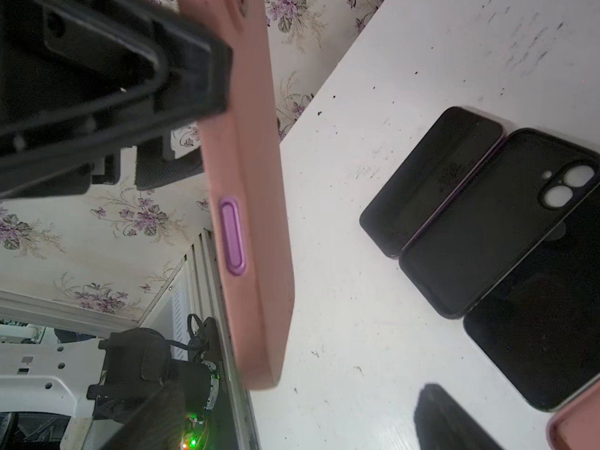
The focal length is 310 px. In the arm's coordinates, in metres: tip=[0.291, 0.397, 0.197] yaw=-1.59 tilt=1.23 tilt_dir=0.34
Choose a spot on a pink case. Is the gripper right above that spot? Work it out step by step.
Pink case: at (239, 135)
Spot straight below the gripper: (494, 426)
Gap right in the image ~ 0.023 m, after correcting for the viewing angle (in raw pixels, the point is left of the landing spot)
Gap up in the image ~ 0.054 m
Image right, in the arm's axes = (cos(yaw), sin(yaw)) = (cos(-1.59), sin(-1.59)) = (-0.019, -1.000)
Image up, in the arm's axes = (-sin(yaw), cos(yaw)) = (1.000, -0.019)
Move = gap right * image right + gap up * image up = 0.023 * (-0.019, -1.000) + 0.054 * (1.000, -0.019) = (0.054, -0.024) m
Target = tip + move = (0.291, 0.397) + (0.054, -0.024) = (0.345, 0.373) m
Distance to move = sqrt(0.054**2 + (-0.024)**2) = 0.059 m
Lined up (within 0.02 m)? 0.059 >= 0.02, so no
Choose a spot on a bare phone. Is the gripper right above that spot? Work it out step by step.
Bare phone: at (462, 139)
Spot straight below the gripper: (494, 426)
Gap right in the image ~ 0.048 m, after correcting for the viewing angle (in raw pixels, the point is left of the landing spot)
Gap up in the image ~ 0.213 m
Image right, in the arm's axes = (cos(yaw), sin(yaw)) = (cos(-1.59), sin(-1.59)) = (-0.019, -1.000)
Image up, in the arm's axes = (-sin(yaw), cos(yaw)) = (1.000, -0.019)
Move = gap right * image right + gap up * image up = 0.048 * (-0.019, -1.000) + 0.213 * (1.000, -0.019) = (0.212, -0.052) m
Target = tip + move = (0.291, 0.397) + (0.212, -0.052) = (0.503, 0.345) m
Distance to move = sqrt(0.212**2 + (-0.052)**2) = 0.218 m
Lined up (within 0.02 m)? 0.218 >= 0.02, so no
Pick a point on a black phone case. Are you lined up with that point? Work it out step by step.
Black phone case: at (495, 220)
Spot straight below the gripper: (494, 426)
Gap right in the image ~ 0.048 m
Gap up in the image ~ 0.128 m
Image right, in the arm's axes = (cos(yaw), sin(yaw)) = (cos(-1.59), sin(-1.59)) = (-0.019, -1.000)
Image up, in the arm's axes = (-sin(yaw), cos(yaw)) = (1.000, -0.019)
Move = gap right * image right + gap up * image up = 0.048 * (-0.019, -1.000) + 0.128 * (1.000, -0.019) = (0.127, -0.050) m
Target = tip + move = (0.291, 0.397) + (0.127, -0.050) = (0.418, 0.347) m
Distance to move = sqrt(0.127**2 + (-0.050)**2) = 0.136 m
Lined up (within 0.02 m)? 0.136 >= 0.02, so no
